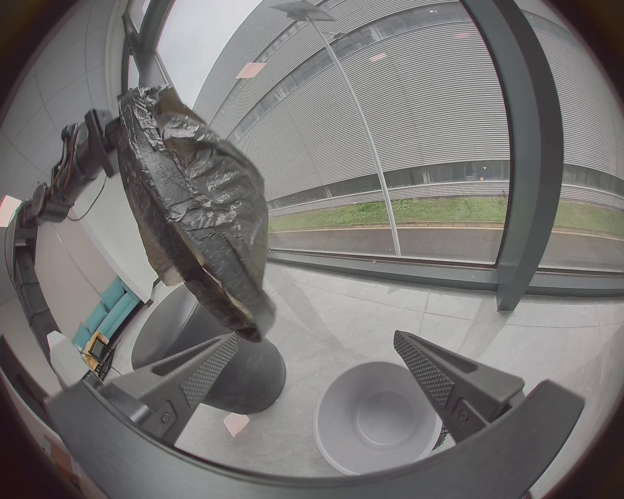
**From this vantage point, how far off is the spot at (354,154)? Roughly is fine. Write numbers in words.**
Fifty-four centimetres.

**Report the point-to-point distance between the spot at (434,178) and the spot at (420,275). Roughly is fine. Write numbers in words.**
Thirty-seven centimetres.

**Is distance camera to the spot at (420,275) smaller than 110 centimetres? Return a boolean.**
True

**depth from camera for the spot at (388,196)
Roughly is fine. Write numbers in words.**
Fifty-eight centimetres.

**For this image, determine the depth of the spot at (434,178). Roughly is fine. Write numbers in words.**
Forty-four centimetres.

**Give me the depth of the spot at (280,372). Roughly is fine. Write numbers in words.**
Fifty-one centimetres.

